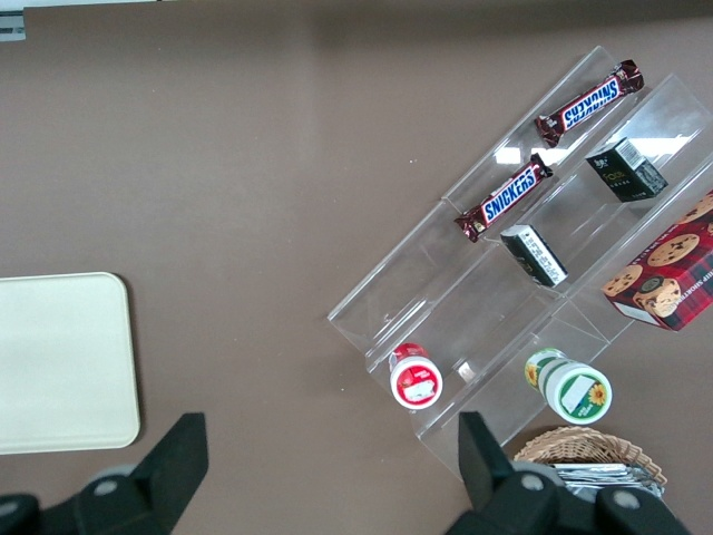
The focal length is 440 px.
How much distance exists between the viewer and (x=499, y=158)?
0.613m

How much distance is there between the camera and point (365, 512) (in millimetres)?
651

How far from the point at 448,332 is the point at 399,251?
0.134 metres

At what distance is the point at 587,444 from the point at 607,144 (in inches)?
16.24

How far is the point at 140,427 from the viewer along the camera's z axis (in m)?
0.636

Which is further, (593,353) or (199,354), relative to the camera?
(199,354)

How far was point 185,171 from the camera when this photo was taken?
23.97 inches

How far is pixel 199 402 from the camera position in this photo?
2.081 ft

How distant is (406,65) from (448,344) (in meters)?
0.390

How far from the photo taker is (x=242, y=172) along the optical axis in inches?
24.00

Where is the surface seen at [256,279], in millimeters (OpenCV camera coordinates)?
(-150, 21, 621)

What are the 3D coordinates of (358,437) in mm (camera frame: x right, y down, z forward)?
(-7, 250, 639)

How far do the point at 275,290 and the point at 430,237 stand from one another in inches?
9.03

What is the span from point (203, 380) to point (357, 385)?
21.9 cm

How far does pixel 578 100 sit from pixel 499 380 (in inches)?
13.82

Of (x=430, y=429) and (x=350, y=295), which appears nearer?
(x=430, y=429)

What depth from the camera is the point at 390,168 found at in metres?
0.614

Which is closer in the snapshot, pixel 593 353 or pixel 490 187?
pixel 593 353

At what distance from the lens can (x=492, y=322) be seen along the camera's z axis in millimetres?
622

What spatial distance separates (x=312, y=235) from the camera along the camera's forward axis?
2.028ft

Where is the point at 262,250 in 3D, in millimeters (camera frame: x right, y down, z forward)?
(-141, -20, 618)
